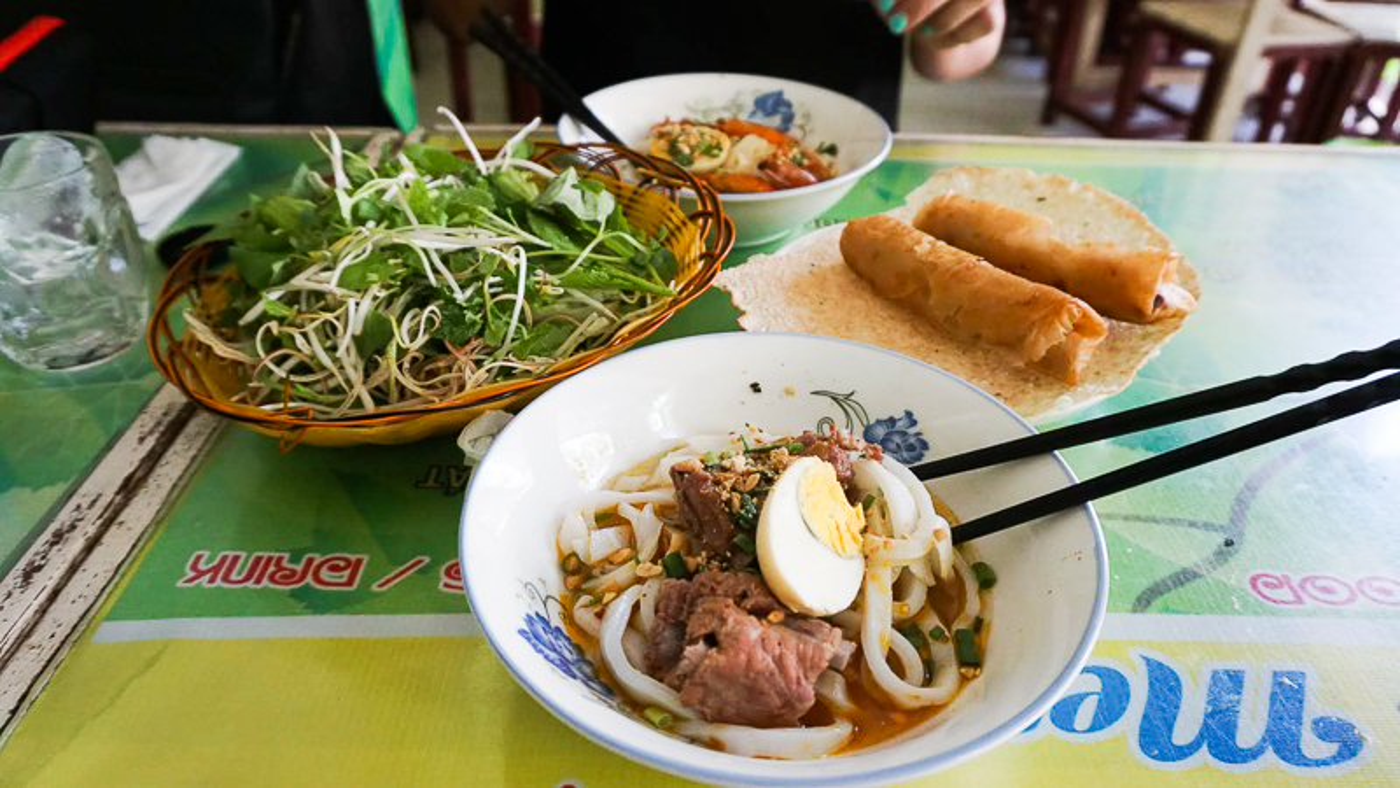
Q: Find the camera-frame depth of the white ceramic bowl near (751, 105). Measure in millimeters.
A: 601 mm
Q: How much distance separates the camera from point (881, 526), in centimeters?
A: 31.7 cm
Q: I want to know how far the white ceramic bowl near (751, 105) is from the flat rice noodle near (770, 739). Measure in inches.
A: 17.0 in
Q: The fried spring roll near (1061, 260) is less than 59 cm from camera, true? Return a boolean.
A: true
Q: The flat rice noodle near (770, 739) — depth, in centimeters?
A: 26.8 cm
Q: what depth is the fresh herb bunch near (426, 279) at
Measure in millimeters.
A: 406 mm
